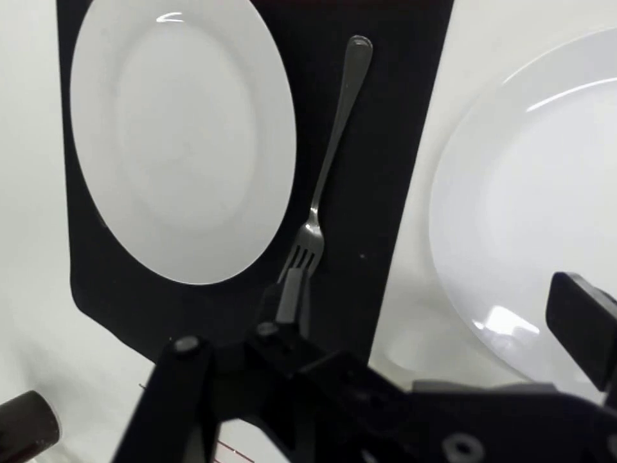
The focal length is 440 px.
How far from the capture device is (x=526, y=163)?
0.232 meters

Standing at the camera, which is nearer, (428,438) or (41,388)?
(428,438)

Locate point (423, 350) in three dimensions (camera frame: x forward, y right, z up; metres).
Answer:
(0.295, 0.079, -0.081)

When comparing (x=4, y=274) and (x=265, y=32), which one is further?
(x=4, y=274)

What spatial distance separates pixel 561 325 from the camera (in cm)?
14.7

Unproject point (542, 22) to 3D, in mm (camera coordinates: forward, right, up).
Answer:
(213, 117, 105)

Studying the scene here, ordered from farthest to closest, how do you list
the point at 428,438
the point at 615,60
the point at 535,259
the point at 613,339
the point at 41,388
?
the point at 41,388 > the point at 535,259 > the point at 615,60 > the point at 613,339 > the point at 428,438

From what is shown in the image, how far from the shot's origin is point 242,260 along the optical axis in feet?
1.105

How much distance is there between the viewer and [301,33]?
0.942ft

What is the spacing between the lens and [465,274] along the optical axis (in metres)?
0.252

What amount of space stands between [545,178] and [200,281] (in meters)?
0.270

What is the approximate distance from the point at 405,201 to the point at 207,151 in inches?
6.49

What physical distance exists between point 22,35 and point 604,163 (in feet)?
1.729

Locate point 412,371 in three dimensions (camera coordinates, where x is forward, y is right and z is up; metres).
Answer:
(0.304, 0.074, -0.098)

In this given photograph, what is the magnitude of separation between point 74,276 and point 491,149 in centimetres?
47.6

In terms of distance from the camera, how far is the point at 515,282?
0.249 metres

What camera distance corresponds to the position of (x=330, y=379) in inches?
3.54

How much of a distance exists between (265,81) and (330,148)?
0.200 feet

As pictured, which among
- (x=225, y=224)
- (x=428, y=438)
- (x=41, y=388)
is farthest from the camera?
(x=41, y=388)

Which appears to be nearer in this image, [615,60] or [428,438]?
[428,438]

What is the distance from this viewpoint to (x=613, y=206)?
0.215 m

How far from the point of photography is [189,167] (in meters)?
0.366

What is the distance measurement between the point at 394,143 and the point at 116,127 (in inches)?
10.18
